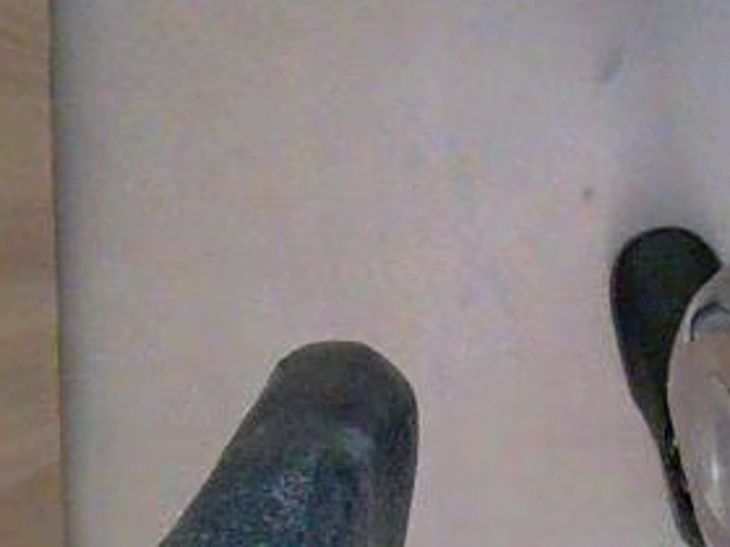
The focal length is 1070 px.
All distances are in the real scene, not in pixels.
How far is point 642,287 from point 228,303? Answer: 0.243 m
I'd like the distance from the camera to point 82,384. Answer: 0.646 m
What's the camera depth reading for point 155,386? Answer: 0.646 m
